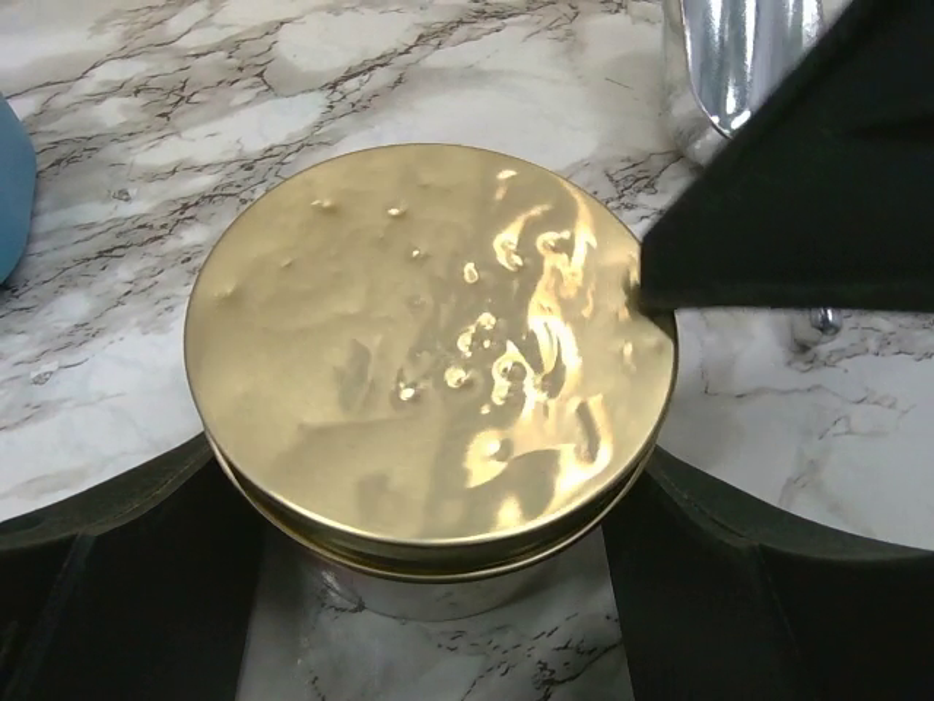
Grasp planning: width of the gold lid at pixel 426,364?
Looks like 8.0 cm.

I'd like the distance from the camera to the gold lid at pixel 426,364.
It's 9.1 cm away.

